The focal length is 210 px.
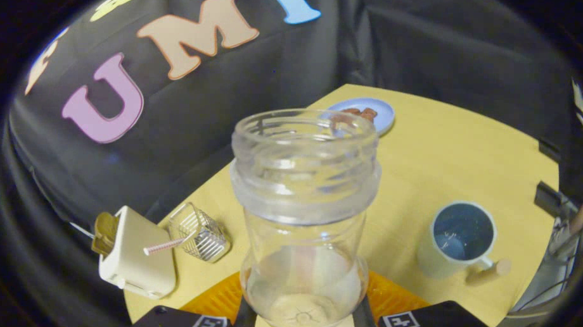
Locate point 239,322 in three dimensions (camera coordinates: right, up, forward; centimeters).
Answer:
(-2.6, -8.3, 6.6)

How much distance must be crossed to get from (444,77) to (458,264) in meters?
0.934

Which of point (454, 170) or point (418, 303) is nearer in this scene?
point (418, 303)

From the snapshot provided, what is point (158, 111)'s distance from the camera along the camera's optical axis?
1.765ft

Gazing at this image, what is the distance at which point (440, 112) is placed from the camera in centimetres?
44.8

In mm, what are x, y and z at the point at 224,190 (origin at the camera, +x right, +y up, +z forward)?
(-172, -76, 505)

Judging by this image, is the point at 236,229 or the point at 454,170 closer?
the point at 454,170

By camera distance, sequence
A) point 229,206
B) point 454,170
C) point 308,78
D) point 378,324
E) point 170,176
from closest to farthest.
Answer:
point 378,324 < point 454,170 < point 229,206 < point 170,176 < point 308,78

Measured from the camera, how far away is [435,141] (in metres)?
0.374

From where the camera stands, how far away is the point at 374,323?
0.191 feet

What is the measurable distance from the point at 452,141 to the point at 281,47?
637mm

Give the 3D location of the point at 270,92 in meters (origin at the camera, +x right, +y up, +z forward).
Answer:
(-0.077, 0.292, 0.695)

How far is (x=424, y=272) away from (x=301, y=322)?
219mm

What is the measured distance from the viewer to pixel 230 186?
1.670ft

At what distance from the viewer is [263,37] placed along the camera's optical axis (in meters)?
0.592

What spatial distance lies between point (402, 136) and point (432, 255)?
0.351 metres

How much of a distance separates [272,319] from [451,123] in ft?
1.843

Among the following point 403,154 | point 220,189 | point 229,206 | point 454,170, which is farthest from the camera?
point 220,189

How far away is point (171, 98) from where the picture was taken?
544mm

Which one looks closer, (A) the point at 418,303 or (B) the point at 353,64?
(A) the point at 418,303

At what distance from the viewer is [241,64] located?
23.86 inches

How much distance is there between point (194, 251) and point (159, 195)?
44.4 cm

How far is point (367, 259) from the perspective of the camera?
0.826ft
